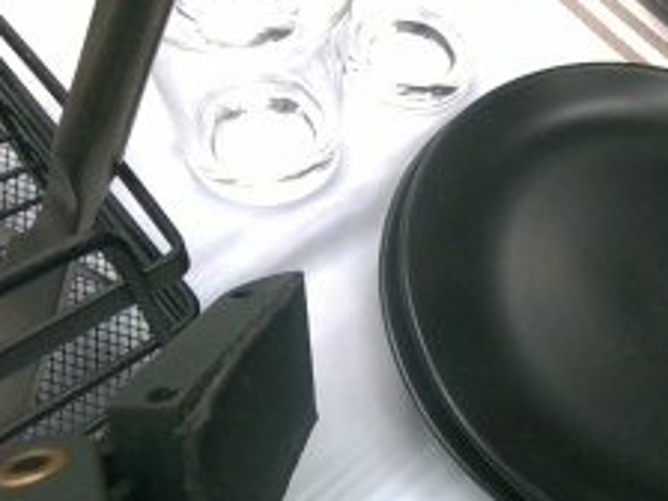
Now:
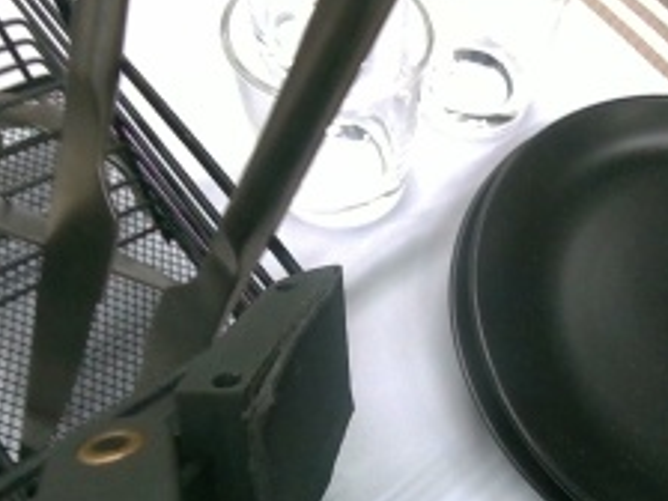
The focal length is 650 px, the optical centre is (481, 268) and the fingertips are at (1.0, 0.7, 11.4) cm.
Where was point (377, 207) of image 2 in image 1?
[305, 182]
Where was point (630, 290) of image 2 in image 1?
[578, 265]
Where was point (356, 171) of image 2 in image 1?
[285, 146]
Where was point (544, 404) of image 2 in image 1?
[483, 384]
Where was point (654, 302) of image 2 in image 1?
[603, 277]
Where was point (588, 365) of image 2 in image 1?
[533, 343]
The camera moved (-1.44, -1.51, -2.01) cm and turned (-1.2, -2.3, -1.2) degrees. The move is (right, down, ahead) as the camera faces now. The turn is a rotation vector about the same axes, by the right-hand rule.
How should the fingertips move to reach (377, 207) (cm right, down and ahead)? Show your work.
In image 1: (305, 182)
Lens distortion: small
Corrected for the turn = (305, 182) rotated by (1.2, 2.3, 1.2) degrees = (334, 166)
Disparity in x = 334 - 377 = -43 px
Pixels from centre = 334 - 481 = -147 px
Depth = (focal length * move right - pixels from centre * move ahead) / disparity = (650 * (-1.44) - (-147) * (-2.01)) / (-43) = (-936 - 295.47) / (-43) = -1231.47 / (-43) = 28.6 cm
Right of the camera = (x - centre x) * depth / focal length = (377 - 481) * 28.6 / 650 = -4.6 cm
Down from the camera = (y - centre y) * depth / focal length = (207 - 268) * 28.6 / 650 = -2.7 cm
From the fingertips = (right, down, depth) - fingertips = (-4.6, -2.7, 28.6) - (1.0, 0.7, 11.4) = (-5.6, -3.4, 17.2) cm
Would the fingertips close on that exact spot? no
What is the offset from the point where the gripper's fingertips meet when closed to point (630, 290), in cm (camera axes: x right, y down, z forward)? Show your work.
In image 1: (578, 265)
Lens distortion: small
Corrected for the turn = (578, 265) rotated by (1.2, 2.3, 1.2) degrees = (605, 254)
Disparity in y = 254 - 290 = -36 px
Pixels from centre = 254 - 268 = -14 px
Depth = (focal length * move down - pixels from centre * move ahead) / disparity = (650 * (-1.51) - (-14) * (-2.01)) / (-36) = (-981.5 - 28.14) / (-36) = -1009.64 / (-36) = 28.0 cm
Right of the camera = (x - centre x) * depth / focal length = (630 - 481) * 28.0 / 650 = 6.4 cm
Down from the camera = (y - centre y) * depth / focal length = (290 - 268) * 28.0 / 650 = 0.9 cm
From the fingertips = (right, down, depth) - fingertips = (6.4, 0.9, 28.0) - (1.0, 0.7, 11.4) = (5.4, 0.2, 16.6) cm
Would the fingertips close on that exact spot? no
